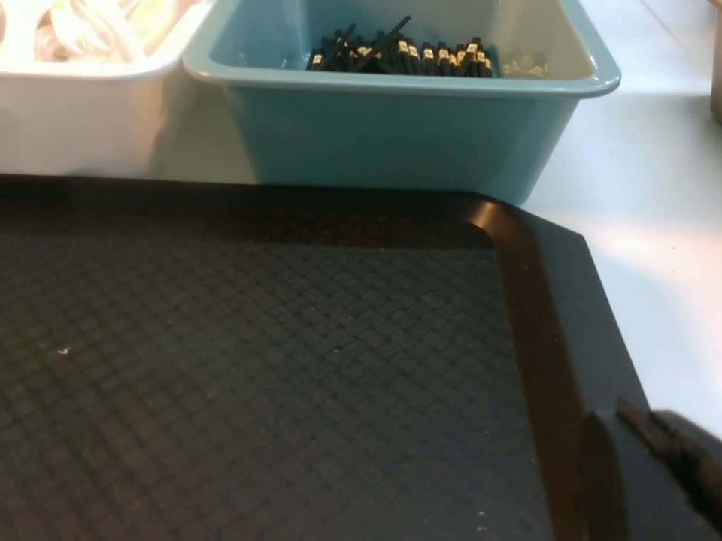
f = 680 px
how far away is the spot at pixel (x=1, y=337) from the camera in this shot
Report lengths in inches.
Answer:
12.4 inches
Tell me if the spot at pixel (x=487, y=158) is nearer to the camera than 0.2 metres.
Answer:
no
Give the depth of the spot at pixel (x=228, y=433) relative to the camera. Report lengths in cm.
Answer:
27.0 centimetres
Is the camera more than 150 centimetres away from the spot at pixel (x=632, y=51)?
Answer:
no
